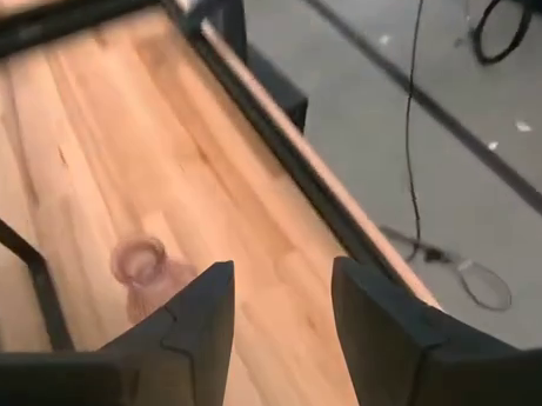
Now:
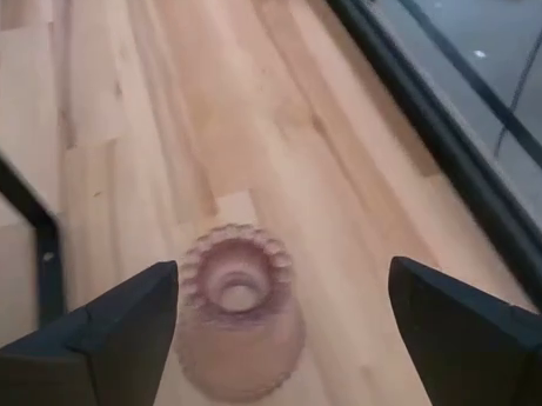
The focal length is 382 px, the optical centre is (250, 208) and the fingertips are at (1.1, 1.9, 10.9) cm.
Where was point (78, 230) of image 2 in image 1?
[55, 260]
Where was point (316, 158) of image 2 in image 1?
[205, 181]
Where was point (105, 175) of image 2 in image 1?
[65, 222]
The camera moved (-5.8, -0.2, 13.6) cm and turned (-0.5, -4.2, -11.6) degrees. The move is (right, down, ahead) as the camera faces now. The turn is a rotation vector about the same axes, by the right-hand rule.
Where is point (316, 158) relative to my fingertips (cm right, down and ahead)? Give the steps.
In image 1: (205, 181)
Lens distortion: small
Corrected for the turn = (205, 181) rotated by (0.5, 4.2, 11.6) degrees = (240, 172)
Shift in x = 240 - 316 = -76 px
Pixels from centre = 240 - 250 = -10 px
Depth = (focal length * move right - pixels from centre * move ahead) / shift = (382 * (-5.8) - (-10) * 13.6) / (-76) = (-2215.6 - (-136)) / (-76) = -2079.6 / (-76) = 27.4 cm
Right of the camera = (x - centre x) * depth / focal length = (316 - 250) * 27.4 / 382 = 4.7 cm
Down from the camera = (y - centre y) * depth / focal length = (158 - 208) * 27.4 / 382 = -3.6 cm
From the fingertips = (right, down, depth) - fingertips = (4.7, -3.6, 27.4) - (1.1, 1.9, 10.9) = (3.6, -5.5, 16.5) cm
Is that point where the fingertips would close? no
